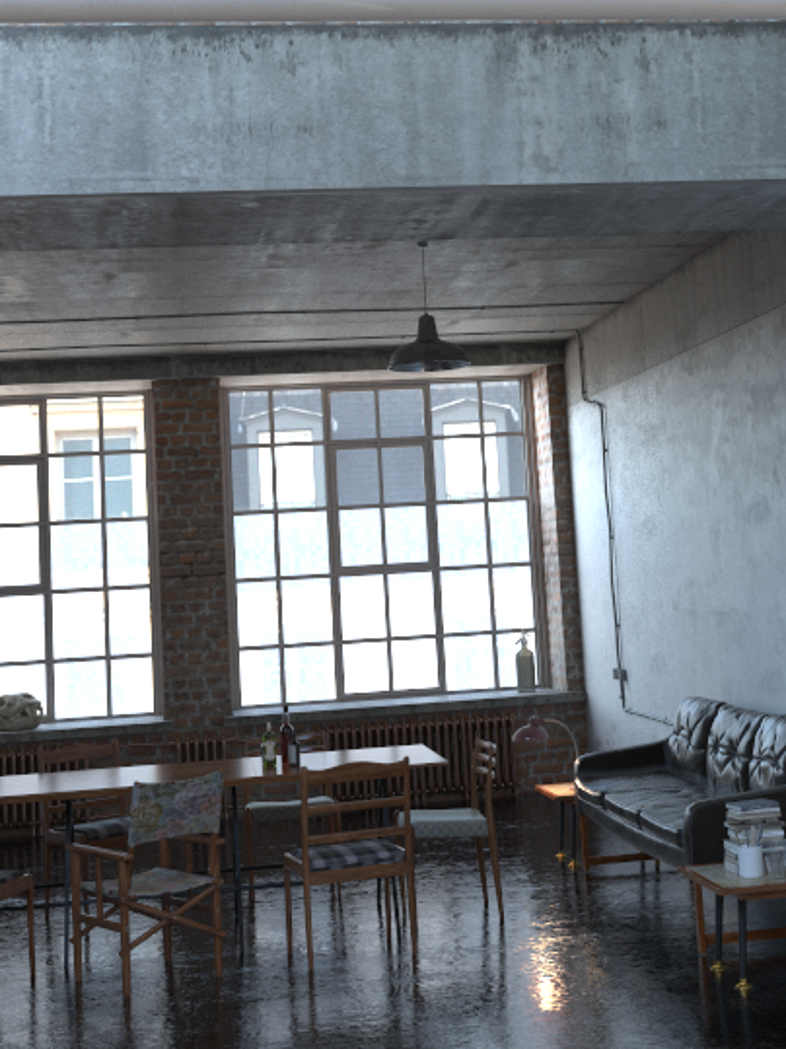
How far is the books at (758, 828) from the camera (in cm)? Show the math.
Opposite edges: (725, 826), (784, 826)
Real span ≈ 27.9 cm
Span in pixels = 784 - 725 = 59 px
Focal length ≈ 1730 px
Depth = focal length × real span / span in pixels = 1730 × 27.9 / 59 = 818.1 cm
